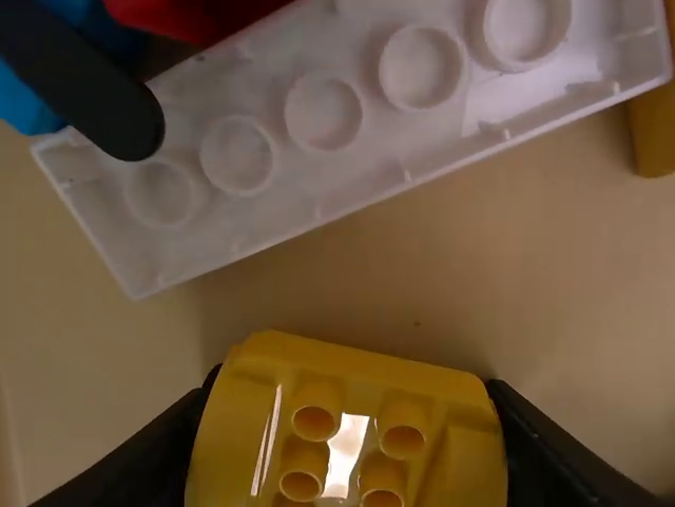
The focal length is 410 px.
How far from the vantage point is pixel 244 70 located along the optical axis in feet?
0.21

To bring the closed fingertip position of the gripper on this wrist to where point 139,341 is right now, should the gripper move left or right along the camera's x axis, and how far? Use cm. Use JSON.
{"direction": "left", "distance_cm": 5.0}

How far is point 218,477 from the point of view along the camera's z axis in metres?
0.07

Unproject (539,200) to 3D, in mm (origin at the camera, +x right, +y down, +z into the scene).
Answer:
(38, -11, 80)

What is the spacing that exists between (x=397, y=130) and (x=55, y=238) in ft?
0.25

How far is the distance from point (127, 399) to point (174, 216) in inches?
2.35

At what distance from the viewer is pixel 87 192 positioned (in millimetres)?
72

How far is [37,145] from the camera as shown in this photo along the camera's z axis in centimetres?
6.7

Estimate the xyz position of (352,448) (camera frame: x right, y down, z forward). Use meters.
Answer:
(0.001, 0.037, 0.080)

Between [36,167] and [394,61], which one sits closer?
[394,61]

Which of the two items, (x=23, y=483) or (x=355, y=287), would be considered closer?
(x=355, y=287)

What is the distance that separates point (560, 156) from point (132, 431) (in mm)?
121

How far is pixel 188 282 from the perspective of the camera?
92 mm

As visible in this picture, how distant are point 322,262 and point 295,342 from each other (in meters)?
0.02

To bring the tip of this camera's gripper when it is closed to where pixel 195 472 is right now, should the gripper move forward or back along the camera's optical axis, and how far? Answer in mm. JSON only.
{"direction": "back", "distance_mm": 21}

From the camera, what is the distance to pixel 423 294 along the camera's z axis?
89 millimetres

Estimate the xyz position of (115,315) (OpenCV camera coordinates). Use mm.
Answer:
(-54, 13, 96)

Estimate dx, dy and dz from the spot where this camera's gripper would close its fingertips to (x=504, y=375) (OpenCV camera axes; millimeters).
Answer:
(36, -7, 1)

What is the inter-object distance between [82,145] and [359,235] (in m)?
0.05

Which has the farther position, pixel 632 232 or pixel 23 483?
pixel 23 483

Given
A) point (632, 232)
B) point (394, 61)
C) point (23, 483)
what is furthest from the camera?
point (23, 483)

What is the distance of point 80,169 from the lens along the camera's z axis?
2.78 inches

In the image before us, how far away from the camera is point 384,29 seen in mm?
60

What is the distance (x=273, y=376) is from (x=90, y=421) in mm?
66

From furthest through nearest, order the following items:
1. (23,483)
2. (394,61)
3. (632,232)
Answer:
(23,483) > (632,232) > (394,61)

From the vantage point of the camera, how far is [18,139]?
8.2 cm

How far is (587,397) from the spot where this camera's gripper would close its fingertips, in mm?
56
